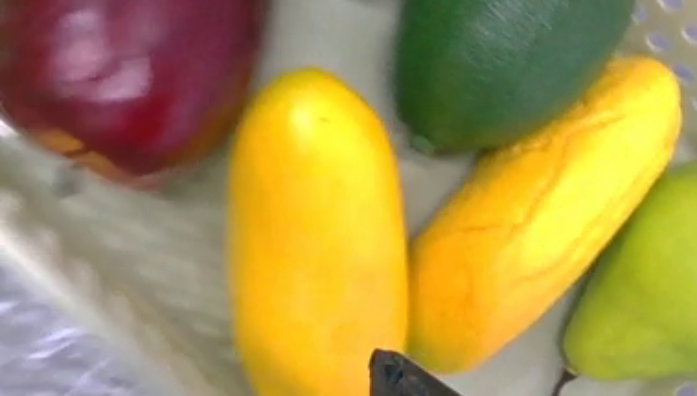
- Report the depth value at the plain dark green oval fruit near (514, 10). Report lengths in centimetres. Round it.
- 24 cm
- Please identify which of the spot at (72, 361) and the maroon fruit near (135, 24) is nearest the camera.
- the maroon fruit near (135, 24)
- From the camera, how far is the spot at (447, 363) in centimetres? Round it.
- 27 cm
- Along the viewing direction, how far away is the spot at (113, 290) in centimetres? Round it.
- 25 cm
- I'd like the distance from the camera to the spot at (116, 387). Report lengths in centimetres. Round it.
- 26 cm
- I'd like the distance from the camera to the spot at (501, 236). Report lengths in centimetres. Round it.
- 26 cm
- depth from camera for the spot at (102, 192)
Report lengths in centimetres. Round it.
- 25 cm
